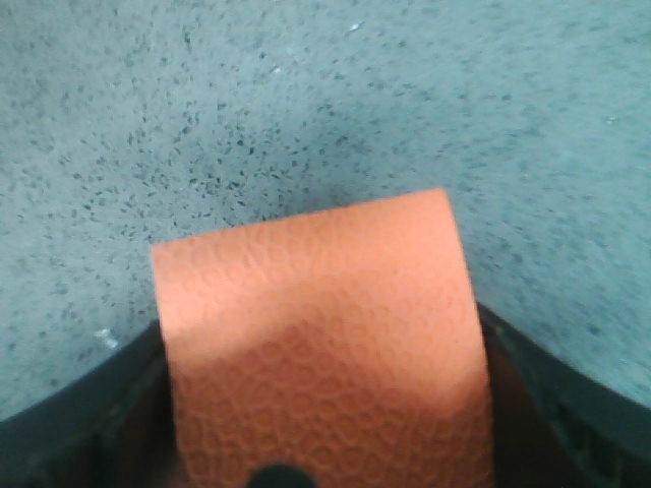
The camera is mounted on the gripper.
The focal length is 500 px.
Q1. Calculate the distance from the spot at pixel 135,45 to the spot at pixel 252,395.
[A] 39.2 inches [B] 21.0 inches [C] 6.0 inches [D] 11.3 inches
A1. [C] 6.0 inches

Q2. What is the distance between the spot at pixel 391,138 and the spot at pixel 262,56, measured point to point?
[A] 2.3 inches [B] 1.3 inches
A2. [A] 2.3 inches

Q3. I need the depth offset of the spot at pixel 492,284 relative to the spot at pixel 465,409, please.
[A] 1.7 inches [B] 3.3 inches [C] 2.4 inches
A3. [B] 3.3 inches

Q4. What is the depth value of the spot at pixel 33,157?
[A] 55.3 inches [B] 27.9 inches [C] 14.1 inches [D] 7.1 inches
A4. [D] 7.1 inches

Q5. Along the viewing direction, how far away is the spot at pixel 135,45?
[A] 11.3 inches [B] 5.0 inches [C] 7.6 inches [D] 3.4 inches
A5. [C] 7.6 inches

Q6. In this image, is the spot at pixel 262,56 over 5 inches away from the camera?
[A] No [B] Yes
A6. [B] Yes

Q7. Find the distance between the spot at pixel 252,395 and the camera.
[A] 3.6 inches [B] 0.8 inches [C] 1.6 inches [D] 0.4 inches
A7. [A] 3.6 inches

